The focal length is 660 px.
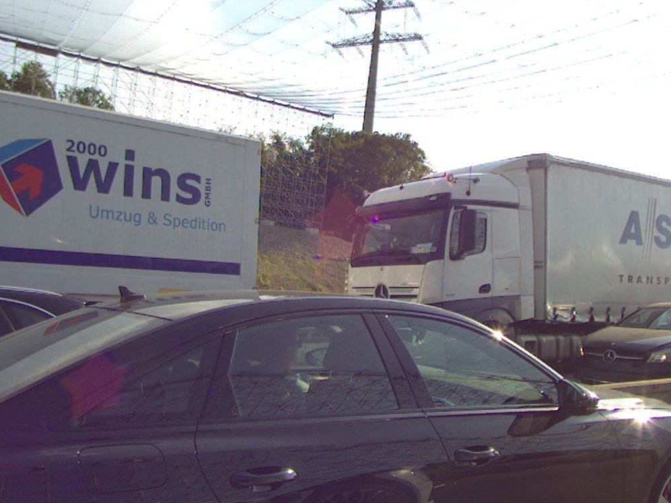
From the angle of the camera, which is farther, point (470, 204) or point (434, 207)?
point (434, 207)

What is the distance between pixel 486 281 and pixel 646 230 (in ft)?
17.3

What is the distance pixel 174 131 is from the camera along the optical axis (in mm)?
8762

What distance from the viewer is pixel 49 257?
7.67 metres

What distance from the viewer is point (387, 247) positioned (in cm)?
1190

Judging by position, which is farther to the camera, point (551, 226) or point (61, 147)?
point (551, 226)

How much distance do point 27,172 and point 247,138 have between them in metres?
3.15

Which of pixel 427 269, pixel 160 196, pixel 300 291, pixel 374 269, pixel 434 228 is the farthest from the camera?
pixel 300 291

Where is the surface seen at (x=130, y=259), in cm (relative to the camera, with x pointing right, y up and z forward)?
(-267, -10, 832)

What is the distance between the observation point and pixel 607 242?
1426 centimetres

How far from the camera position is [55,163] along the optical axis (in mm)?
7750

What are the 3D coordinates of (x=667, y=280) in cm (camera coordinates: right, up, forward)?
(733, -67, 1576)

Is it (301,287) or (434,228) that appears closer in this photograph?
(434,228)

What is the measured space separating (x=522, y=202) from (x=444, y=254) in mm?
2243

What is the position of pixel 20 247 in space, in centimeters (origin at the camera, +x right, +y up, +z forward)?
(-375, 6, 744)

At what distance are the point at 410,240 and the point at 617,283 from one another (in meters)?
5.41

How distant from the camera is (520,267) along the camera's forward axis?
12.6 metres

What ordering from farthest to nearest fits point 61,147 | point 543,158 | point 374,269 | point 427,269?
1. point 543,158
2. point 374,269
3. point 427,269
4. point 61,147

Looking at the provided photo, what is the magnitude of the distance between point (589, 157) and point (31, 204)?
35.4 feet

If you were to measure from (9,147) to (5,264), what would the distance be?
1.32m

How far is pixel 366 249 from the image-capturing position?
12272 mm

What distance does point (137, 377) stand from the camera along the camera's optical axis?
295 centimetres

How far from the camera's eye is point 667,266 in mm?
15739
